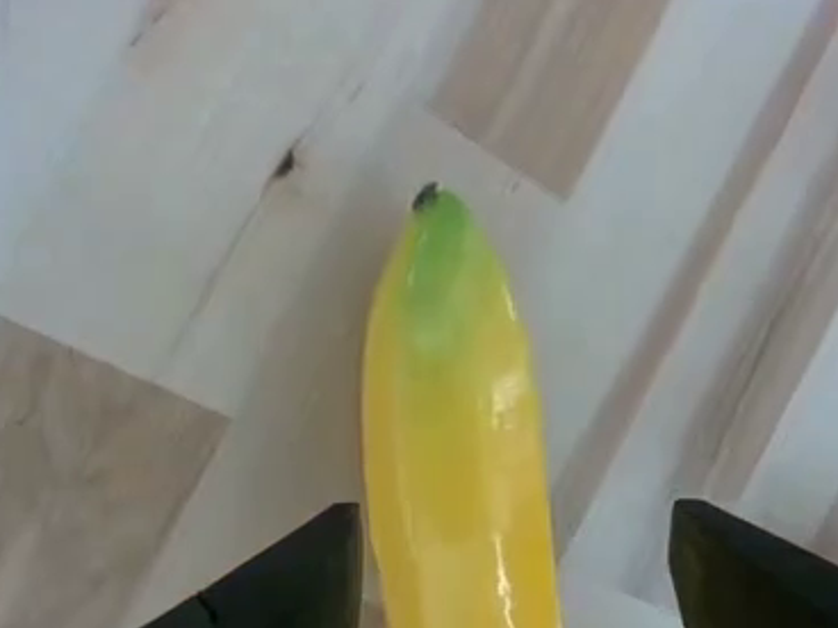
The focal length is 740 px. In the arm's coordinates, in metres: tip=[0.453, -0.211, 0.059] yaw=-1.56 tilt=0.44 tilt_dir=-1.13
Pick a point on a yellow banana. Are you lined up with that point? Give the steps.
Yellow banana: at (458, 524)
Going straight down, the gripper lands at: (437, 483)
Gap right in the image ≈ 0.004 m
Gap up in the image ≈ -0.008 m
Image right, in the arm's axes = (cos(yaw), sin(yaw)) = (cos(-1.56), sin(-1.56)) = (0.011, -1.000)
Image up, in the arm's axes = (-sin(yaw), cos(yaw)) = (1.000, 0.011)
Move = gap right × image right + gap up × image up = 0.004 × (0.011, -1.000) + (-0.008) × (1.000, 0.011) = (-0.008, -0.004) m
Goal = tip + move = (0.453, -0.211) + (-0.008, -0.004) = (0.445, -0.215) m
Length of the move = √((-0.008)² + (-0.004)²) = 0.009 m
Lined up (within 0.02 m)? 0.009 < 0.02, so yes
